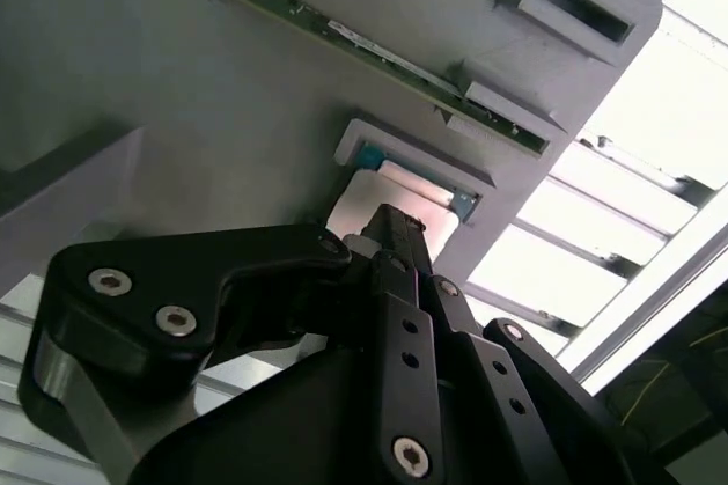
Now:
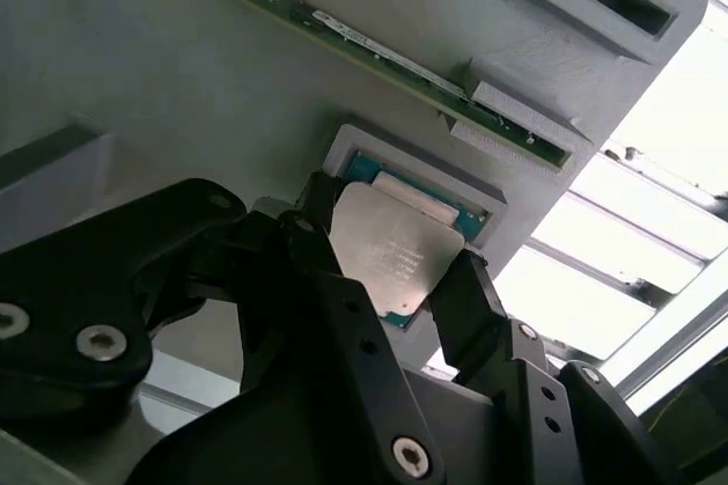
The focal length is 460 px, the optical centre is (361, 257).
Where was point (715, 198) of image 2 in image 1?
[676, 180]
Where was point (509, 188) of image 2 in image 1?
[497, 173]
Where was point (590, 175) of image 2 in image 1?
[568, 161]
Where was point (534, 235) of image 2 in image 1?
[519, 215]
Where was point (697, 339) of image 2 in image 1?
[663, 306]
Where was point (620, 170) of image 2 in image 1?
[593, 156]
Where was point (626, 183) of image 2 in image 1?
[599, 168]
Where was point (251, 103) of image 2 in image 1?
[269, 100]
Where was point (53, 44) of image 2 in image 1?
[90, 49]
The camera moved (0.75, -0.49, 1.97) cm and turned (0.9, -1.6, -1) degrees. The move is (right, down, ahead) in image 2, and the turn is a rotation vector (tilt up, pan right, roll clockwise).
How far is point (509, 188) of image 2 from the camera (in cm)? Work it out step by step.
Match in image 1: (497, 173)
Lens distortion: small
Corrected for the turn = (497, 173) rotated by (-0.9, 1.6, 1) degrees = (512, 182)
Disparity in y = 182 - 188 = -6 px, too small to triangulate
Depth: about 15.0 cm
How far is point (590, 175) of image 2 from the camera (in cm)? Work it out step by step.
Match in image 1: (568, 161)
Lens distortion: small
Corrected for the turn = (568, 161) rotated by (-0.9, 1.6, 1) degrees = (585, 171)
Disparity in x = 585 - 590 = -5 px, too small to triangulate
Depth: about 15.3 cm
